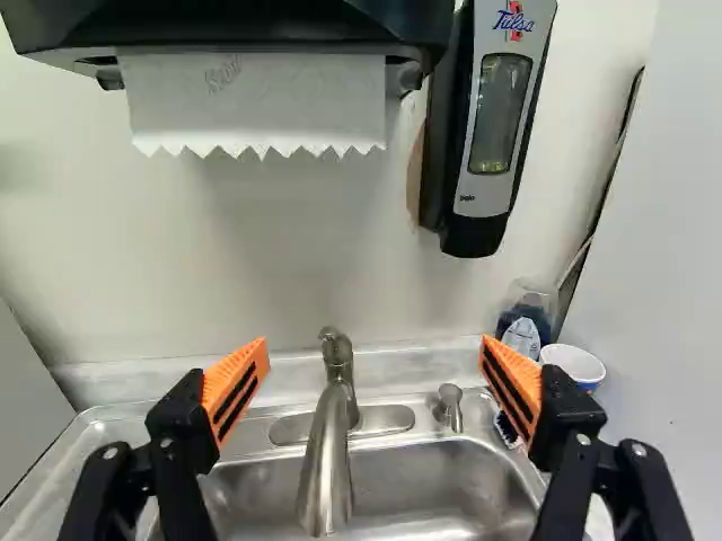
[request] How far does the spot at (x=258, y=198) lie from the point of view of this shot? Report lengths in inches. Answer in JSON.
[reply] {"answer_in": 16.0}
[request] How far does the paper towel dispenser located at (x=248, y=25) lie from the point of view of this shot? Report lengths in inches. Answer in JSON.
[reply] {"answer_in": 6.5}
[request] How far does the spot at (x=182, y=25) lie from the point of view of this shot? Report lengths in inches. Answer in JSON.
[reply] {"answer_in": 6.3}
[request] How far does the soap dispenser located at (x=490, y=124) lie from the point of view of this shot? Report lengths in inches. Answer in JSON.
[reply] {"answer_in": 12.1}
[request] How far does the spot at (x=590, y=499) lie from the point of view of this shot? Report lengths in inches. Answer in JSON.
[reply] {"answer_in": 3.3}
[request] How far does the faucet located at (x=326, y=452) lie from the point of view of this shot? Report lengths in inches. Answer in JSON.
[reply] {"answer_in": 9.6}
